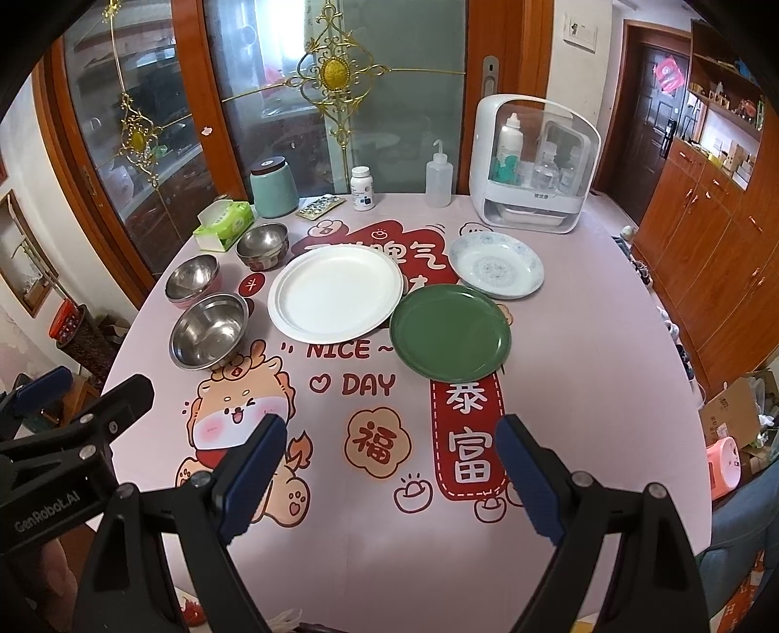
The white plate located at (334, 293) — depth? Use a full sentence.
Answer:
By my estimate, the white plate located at (334, 293) is 494 mm from the camera.
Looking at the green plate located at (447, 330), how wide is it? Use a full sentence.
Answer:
Side to side, the width of the green plate located at (447, 330) is about 176 mm.
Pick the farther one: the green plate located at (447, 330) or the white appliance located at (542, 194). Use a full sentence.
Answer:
When the green plate located at (447, 330) and the white appliance located at (542, 194) are compared by camera distance, the farther is the white appliance.
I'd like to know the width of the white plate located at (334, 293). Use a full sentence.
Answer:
The width across the white plate located at (334, 293) works out to 227 mm.
